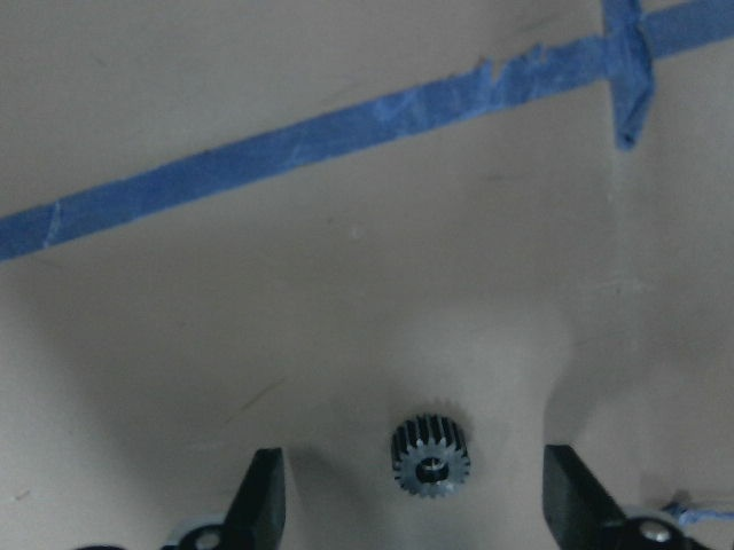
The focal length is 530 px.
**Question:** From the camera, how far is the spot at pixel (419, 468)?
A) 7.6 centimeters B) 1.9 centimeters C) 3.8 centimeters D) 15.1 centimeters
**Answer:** D

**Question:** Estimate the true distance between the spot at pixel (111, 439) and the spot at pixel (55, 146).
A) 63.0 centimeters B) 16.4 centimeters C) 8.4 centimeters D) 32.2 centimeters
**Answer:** C

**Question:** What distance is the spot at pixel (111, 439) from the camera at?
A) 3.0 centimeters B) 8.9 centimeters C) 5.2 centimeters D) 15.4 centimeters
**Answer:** D

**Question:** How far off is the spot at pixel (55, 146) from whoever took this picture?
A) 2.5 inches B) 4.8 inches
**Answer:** B

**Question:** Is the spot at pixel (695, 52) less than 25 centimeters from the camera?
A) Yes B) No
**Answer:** A

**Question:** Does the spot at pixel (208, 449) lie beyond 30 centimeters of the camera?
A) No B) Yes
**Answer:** A

